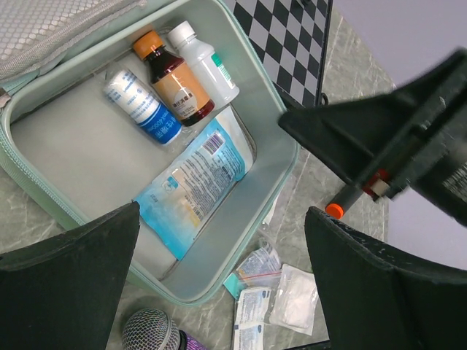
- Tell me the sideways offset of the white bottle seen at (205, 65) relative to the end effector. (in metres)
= 0.028 left
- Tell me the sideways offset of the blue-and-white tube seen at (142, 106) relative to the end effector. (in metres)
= 0.084 left
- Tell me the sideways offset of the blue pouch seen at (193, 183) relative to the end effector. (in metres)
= 0.041 left
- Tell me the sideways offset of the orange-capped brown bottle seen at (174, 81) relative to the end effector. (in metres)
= 0.057 left
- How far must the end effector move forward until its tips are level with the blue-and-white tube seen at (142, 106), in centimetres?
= 14.9
